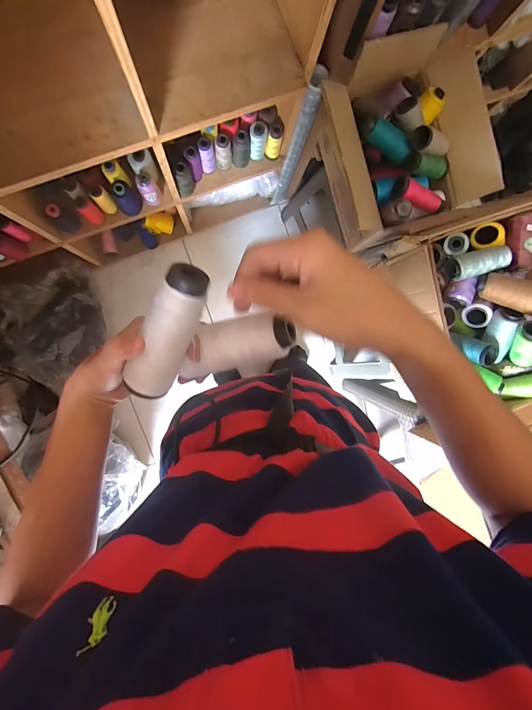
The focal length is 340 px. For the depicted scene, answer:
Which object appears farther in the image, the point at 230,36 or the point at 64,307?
the point at 64,307

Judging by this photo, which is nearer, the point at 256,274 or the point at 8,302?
the point at 256,274

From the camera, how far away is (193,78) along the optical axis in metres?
0.646

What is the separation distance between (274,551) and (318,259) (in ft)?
0.629

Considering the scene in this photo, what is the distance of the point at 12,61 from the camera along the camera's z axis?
1.977ft

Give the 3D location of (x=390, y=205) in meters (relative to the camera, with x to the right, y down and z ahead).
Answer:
(0.251, -0.301, 0.681)

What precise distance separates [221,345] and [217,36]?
27.71 inches

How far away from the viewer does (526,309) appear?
60.8 centimetres

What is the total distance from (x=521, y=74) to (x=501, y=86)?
51 millimetres

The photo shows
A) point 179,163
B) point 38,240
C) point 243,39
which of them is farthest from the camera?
point 38,240

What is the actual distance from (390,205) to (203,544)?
68.7 centimetres

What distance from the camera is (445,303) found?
26.36 inches

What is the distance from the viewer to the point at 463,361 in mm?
231

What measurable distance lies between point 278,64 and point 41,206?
0.603 metres

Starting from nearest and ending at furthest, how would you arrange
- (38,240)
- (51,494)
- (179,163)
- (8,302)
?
(51,494) → (179,163) → (38,240) → (8,302)

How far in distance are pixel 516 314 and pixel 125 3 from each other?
3.138ft

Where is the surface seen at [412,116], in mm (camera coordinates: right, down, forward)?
(285, -462, 655)

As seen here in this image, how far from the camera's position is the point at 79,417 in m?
0.319

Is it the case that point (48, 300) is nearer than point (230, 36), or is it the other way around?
point (230, 36)

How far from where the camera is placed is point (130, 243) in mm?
1211

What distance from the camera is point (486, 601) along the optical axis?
18.4 cm

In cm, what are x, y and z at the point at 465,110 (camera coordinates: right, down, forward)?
(41.3, -50.6, 70.0)

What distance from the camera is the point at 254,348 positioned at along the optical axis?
10.99 inches
